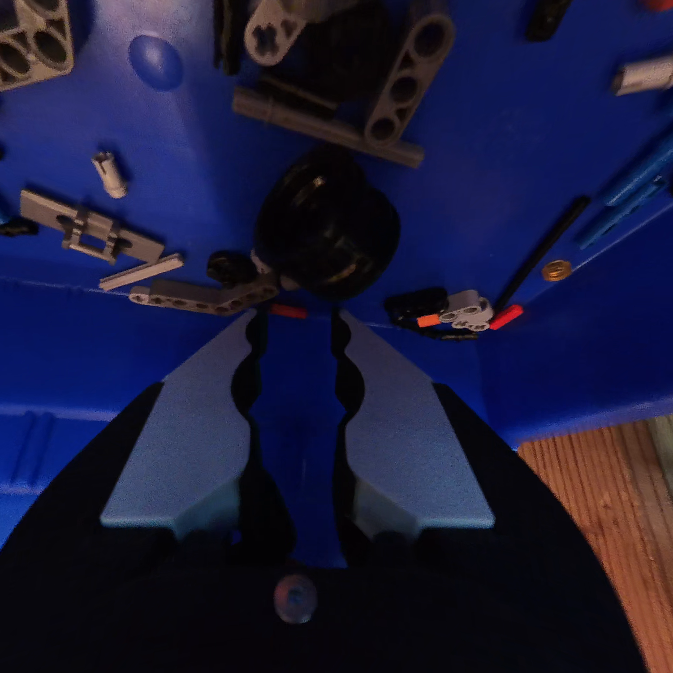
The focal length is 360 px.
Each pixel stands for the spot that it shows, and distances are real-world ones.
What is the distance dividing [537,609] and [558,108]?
0.092 metres

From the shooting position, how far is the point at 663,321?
10.7cm

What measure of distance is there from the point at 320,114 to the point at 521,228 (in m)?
0.073

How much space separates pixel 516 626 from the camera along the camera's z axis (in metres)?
0.048

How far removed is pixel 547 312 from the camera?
0.143 meters

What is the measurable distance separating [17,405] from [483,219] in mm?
163

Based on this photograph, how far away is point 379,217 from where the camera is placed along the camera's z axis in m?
0.081

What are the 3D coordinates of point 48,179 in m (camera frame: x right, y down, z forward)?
(-0.076, -0.041, 0.089)

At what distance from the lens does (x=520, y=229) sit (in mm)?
114

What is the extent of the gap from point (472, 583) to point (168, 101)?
105 millimetres

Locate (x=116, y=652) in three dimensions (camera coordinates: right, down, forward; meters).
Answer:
(-0.027, 0.039, 0.040)

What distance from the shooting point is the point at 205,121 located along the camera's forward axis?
79mm

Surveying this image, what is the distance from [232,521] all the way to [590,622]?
58 mm

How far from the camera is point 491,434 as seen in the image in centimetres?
8.2

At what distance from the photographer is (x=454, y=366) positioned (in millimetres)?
169

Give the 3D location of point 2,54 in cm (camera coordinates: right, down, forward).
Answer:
(-6.0, -5.0, 6.0)

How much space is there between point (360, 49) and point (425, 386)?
71 millimetres

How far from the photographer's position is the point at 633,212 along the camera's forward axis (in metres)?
0.110
